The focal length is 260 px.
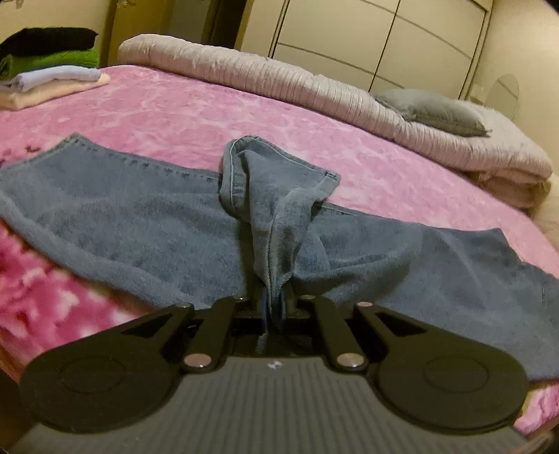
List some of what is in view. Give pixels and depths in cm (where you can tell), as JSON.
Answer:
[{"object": "blanket", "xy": [182, 104]}, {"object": "jeans", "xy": [146, 222], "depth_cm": 16.2}]

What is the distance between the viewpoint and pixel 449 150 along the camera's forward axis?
648 mm

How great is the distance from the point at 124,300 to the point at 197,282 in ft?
0.15

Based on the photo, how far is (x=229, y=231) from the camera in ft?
0.58

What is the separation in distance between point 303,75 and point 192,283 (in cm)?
65.8

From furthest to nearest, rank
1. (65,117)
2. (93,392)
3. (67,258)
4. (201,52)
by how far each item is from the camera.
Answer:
(201,52), (65,117), (67,258), (93,392)

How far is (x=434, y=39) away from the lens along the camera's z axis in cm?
142.9

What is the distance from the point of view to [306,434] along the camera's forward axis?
0.04m

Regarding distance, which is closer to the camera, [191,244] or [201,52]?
[191,244]

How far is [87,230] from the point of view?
0.14 meters

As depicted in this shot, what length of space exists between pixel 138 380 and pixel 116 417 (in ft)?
0.04

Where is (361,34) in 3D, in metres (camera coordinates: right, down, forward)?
(0.684, -1.567, 1.611)

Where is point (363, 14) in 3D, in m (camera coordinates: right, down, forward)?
(0.699, -1.716, 1.503)

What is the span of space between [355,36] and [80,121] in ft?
7.05

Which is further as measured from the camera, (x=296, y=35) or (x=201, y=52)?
(x=296, y=35)

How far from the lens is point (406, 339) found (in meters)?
0.07

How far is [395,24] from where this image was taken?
1.47m

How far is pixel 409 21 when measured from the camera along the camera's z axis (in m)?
1.42
